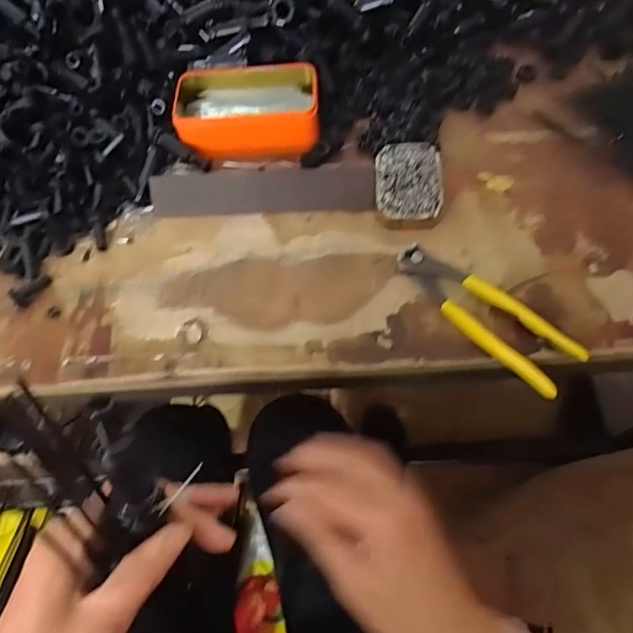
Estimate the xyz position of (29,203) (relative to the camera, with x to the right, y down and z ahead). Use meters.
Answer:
(-0.281, -0.110, 0.456)

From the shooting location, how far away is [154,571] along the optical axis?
0.232m

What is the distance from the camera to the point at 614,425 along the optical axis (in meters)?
0.890

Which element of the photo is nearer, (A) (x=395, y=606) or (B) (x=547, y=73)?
(A) (x=395, y=606)

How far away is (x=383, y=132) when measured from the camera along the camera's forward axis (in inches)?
18.67

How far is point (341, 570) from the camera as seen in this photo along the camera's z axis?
11.00 inches

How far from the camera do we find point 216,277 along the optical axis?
1.416 feet

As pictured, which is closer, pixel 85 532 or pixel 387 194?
pixel 85 532

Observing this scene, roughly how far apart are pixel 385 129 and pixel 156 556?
42.3cm

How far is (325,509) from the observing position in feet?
0.947

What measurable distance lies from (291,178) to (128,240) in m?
0.174

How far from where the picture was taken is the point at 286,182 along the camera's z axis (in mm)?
483

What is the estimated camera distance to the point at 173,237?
452 mm

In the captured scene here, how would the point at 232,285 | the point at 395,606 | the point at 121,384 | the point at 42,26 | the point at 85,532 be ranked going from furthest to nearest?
the point at 42,26 → the point at 232,285 → the point at 121,384 → the point at 395,606 → the point at 85,532

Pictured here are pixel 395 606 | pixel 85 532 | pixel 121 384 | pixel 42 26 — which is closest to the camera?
pixel 85 532

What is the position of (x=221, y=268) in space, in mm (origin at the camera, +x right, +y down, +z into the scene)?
(-89, -45, 436)

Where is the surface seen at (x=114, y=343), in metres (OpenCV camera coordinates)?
(-0.177, 0.023, 0.407)

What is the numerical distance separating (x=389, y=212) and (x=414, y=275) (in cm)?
6.3

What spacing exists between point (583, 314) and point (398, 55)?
13.25 inches

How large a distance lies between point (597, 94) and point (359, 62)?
24.9cm

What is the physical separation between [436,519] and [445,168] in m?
0.644

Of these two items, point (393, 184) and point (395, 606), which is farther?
point (393, 184)

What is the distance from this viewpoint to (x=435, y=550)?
10.81 inches
